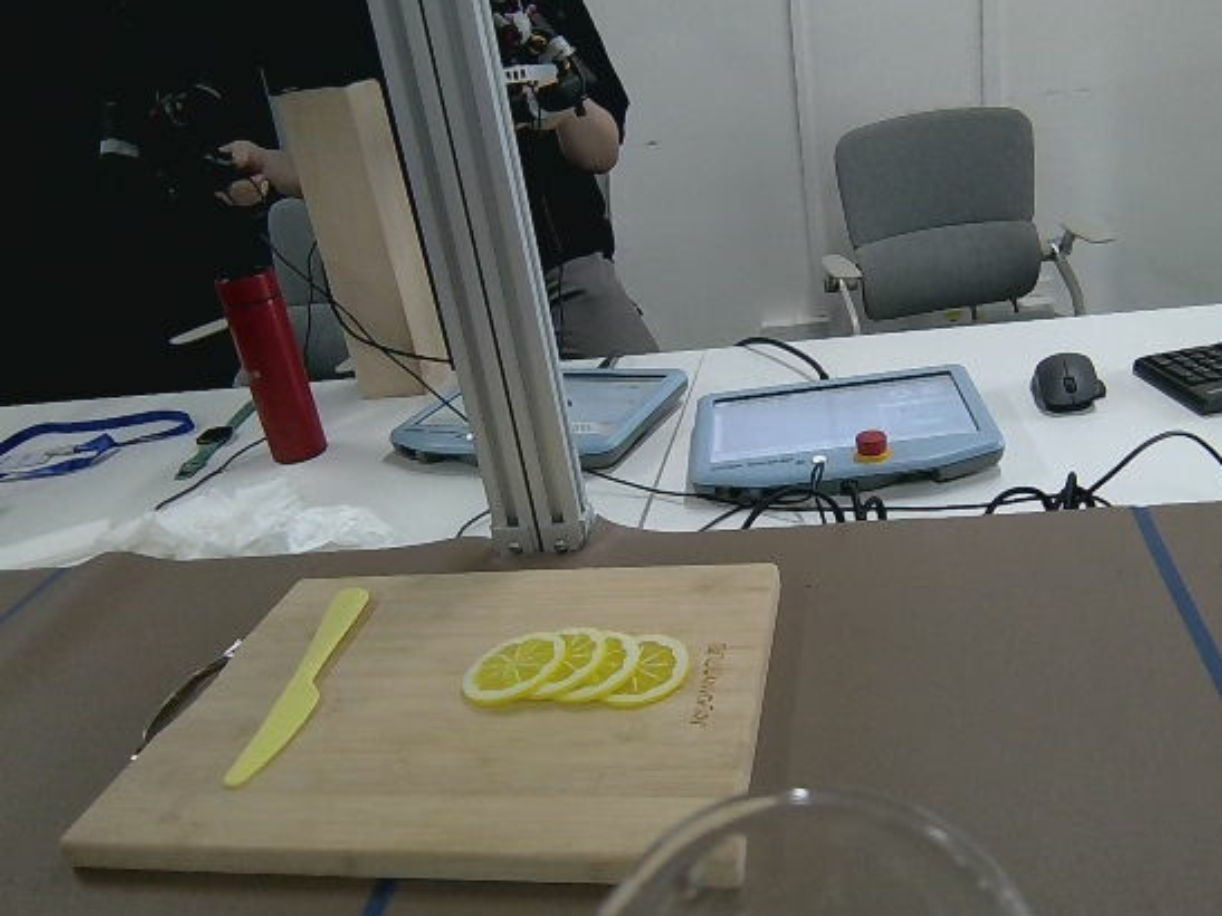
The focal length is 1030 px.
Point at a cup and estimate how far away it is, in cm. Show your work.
Pixel: (791, 892)
Opposite edges: (611, 893), (1017, 893)
Span in the image = 1017 − 611 = 406 px
Physical span ≈ 16.7 cm
Depth = focal length × physical span / span in the image = 1030 × 16.7 / 406 = 42.4 cm
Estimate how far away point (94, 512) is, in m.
1.162
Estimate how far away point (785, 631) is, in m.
0.607
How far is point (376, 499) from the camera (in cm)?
109.4
